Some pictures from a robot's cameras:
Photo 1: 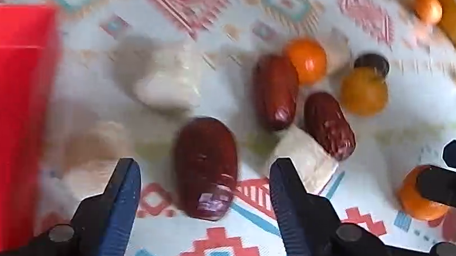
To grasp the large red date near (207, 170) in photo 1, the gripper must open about 3.1 cm.
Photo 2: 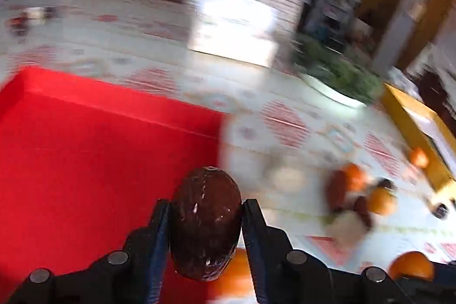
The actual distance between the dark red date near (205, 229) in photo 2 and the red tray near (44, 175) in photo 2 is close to 16.7 cm.
